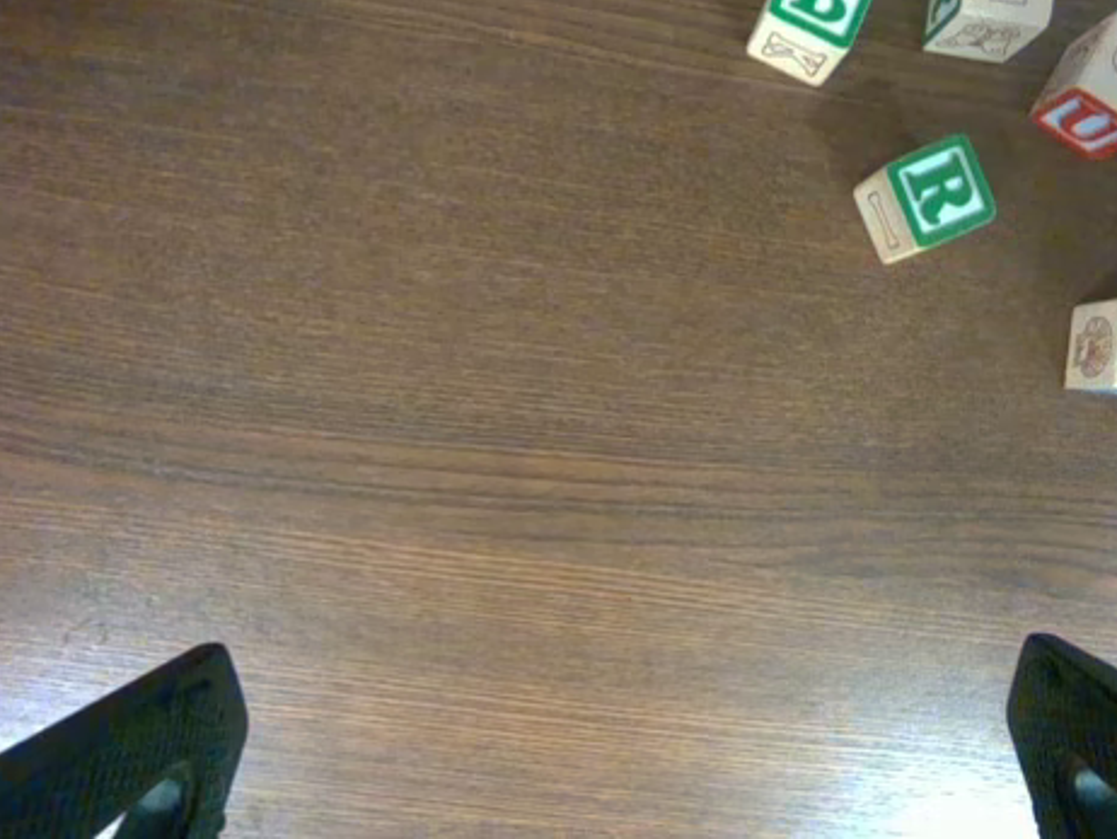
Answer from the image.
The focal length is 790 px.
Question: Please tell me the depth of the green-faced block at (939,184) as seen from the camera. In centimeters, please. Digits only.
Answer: 25.2

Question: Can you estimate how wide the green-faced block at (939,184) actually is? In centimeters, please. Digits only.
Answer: 2.9

